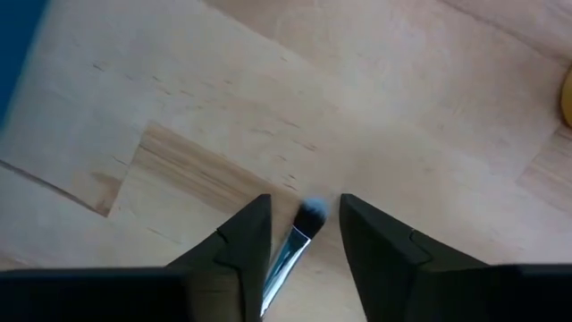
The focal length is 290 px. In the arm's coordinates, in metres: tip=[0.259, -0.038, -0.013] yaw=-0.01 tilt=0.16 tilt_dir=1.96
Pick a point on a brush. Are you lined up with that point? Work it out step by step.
Brush: at (297, 234)
Spot straight below the gripper: (312, 206)
Offset right in the image ≈ -0.006 m
Offset up in the image ≈ -0.011 m
Image right, in the arm's axes = (cos(yaw), sin(yaw)) = (cos(-0.01), sin(-0.01)) = (1.000, -0.010)
Image up, in the arm's axes = (-sin(yaw), cos(yaw)) = (0.010, 1.000)
Move = offset right × image right + offset up × image up = -0.006 × (1.000, -0.010) + (-0.011) × (0.010, 1.000) = (-0.006, -0.011) m
Target = tip + move = (0.259, -0.038) + (-0.006, -0.011) = (0.253, -0.049) m
Distance to move = √((-0.006)² + (-0.011)²) = 0.013 m
Lined up (within 0.02 m)? 0.013 < 0.02, so yes
